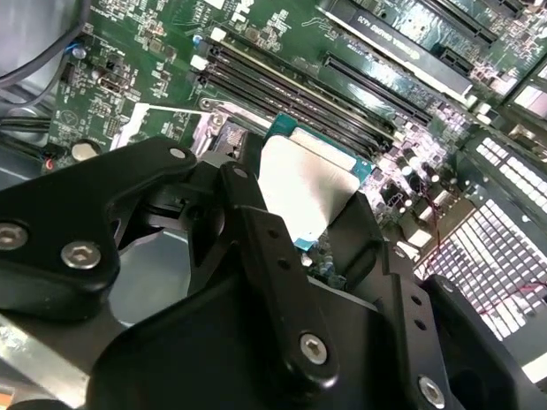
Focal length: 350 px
| can see the cpu | yes |
| the surface at (469,15) depth | 21.9 cm |
